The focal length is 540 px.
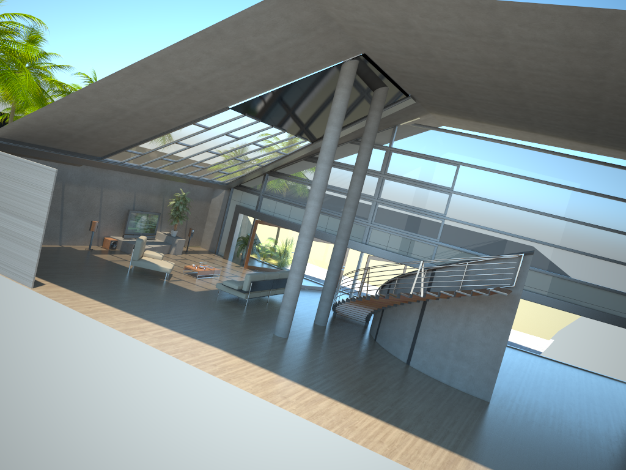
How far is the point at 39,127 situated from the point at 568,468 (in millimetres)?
13645

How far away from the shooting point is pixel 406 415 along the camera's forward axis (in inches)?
411

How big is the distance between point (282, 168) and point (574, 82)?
12145 millimetres

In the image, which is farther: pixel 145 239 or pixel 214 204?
pixel 214 204

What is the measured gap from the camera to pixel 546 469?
31.6ft

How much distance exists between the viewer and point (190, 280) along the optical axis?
16952mm

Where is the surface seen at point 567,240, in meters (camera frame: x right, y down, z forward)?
(7.99, 0.18, 17.01)

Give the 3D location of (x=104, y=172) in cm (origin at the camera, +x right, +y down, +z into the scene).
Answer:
(-691, -205, 1793)

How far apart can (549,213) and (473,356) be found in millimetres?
6784

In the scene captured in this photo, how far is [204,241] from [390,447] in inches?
633

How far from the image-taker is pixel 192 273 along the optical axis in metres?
18.0

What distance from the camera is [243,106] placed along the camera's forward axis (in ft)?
46.8

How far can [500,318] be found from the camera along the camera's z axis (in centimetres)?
1245

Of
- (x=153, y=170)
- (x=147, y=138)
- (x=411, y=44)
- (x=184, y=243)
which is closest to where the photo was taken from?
(x=411, y=44)

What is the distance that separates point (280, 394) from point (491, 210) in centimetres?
1071

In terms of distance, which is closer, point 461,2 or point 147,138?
point 461,2

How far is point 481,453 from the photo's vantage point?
31.4ft

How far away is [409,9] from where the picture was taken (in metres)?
9.23

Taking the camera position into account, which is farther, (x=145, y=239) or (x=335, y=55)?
(x=145, y=239)

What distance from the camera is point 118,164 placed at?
1681 cm

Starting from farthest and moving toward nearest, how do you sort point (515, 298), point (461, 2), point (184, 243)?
point (184, 243), point (515, 298), point (461, 2)

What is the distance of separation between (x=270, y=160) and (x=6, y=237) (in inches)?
374

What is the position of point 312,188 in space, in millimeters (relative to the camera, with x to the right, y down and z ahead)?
(-7, -1119, 13147)
